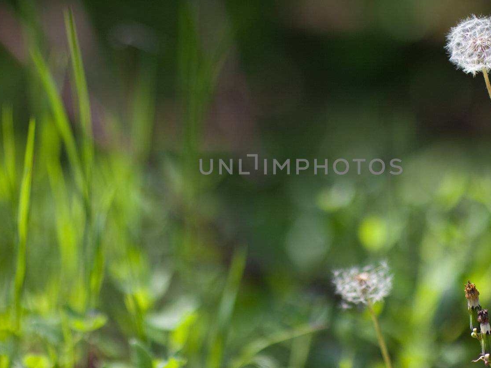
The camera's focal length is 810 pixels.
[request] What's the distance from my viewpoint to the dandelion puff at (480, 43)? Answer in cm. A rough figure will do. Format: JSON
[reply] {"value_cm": 50}
